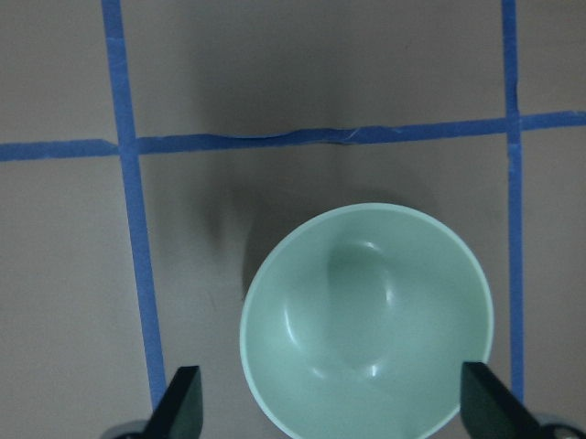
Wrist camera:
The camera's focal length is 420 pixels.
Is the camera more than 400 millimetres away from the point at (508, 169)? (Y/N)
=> N.
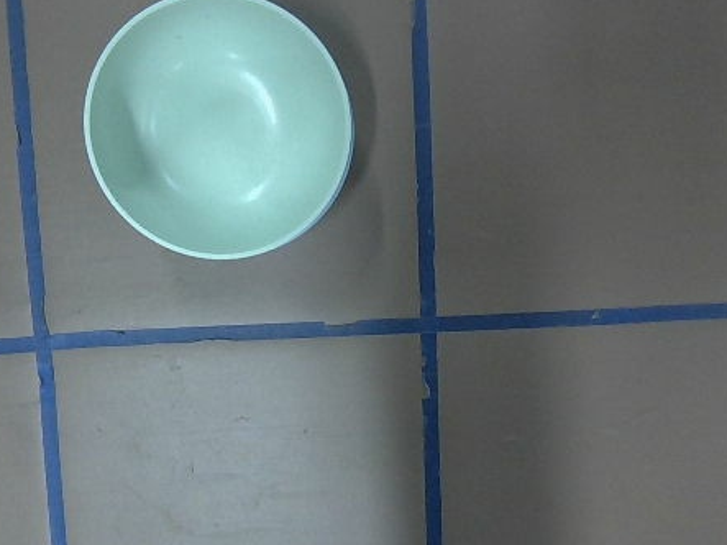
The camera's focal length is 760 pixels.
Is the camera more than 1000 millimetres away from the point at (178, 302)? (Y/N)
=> N.
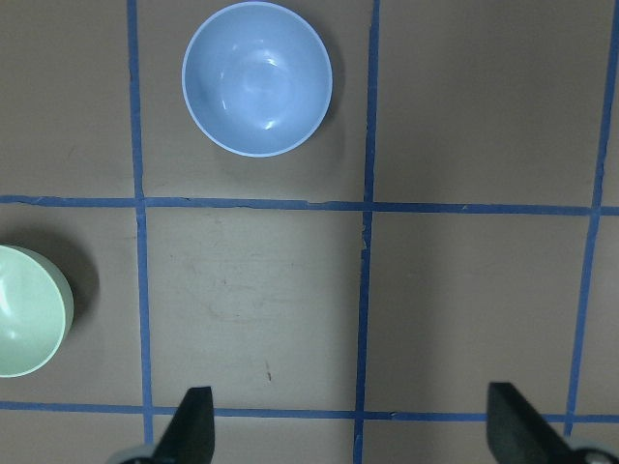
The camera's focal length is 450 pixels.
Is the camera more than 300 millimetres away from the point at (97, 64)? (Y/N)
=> Y.
